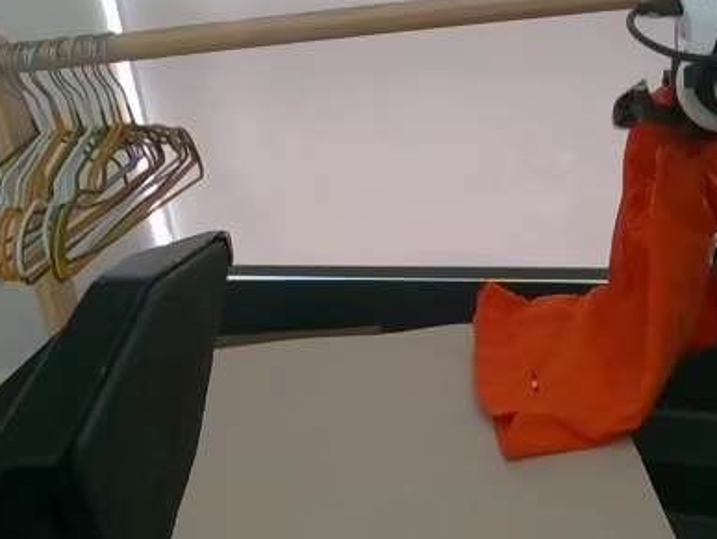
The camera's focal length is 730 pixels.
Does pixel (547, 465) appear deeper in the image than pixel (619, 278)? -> Nope
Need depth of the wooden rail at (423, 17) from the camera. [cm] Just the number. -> 68.6
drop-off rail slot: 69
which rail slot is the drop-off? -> 69
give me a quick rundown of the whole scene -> A wooden rail runs across the top with a bunch of empty hangers at its left end. A bright orange-red piece of fabric hangs down at the right and rests partly on a pale flat surface, with white and black hardware at its top. A large black object fills the lower left, and a plain pale panel is behind everything.
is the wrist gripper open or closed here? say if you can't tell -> Can't tell, not enough of it shows
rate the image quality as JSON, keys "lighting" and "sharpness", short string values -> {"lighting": "bright background, dark foreground", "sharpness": "slightly soft"}
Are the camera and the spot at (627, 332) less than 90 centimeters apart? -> Yep
